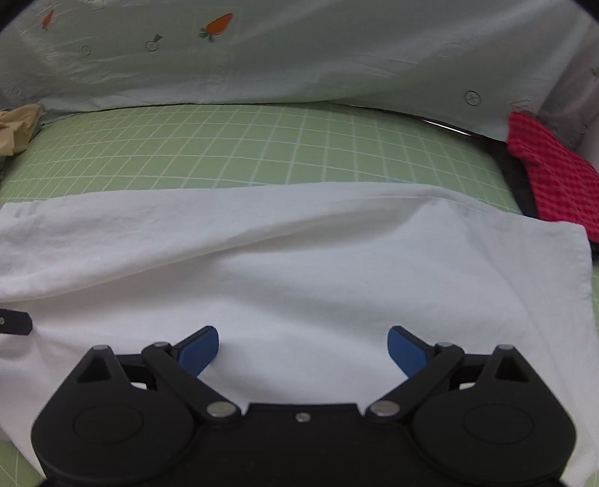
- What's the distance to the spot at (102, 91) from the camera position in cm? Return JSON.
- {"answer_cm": 40.7}
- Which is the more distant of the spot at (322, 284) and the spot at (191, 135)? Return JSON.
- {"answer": "spot at (191, 135)"}
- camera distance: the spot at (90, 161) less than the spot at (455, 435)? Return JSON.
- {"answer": false}
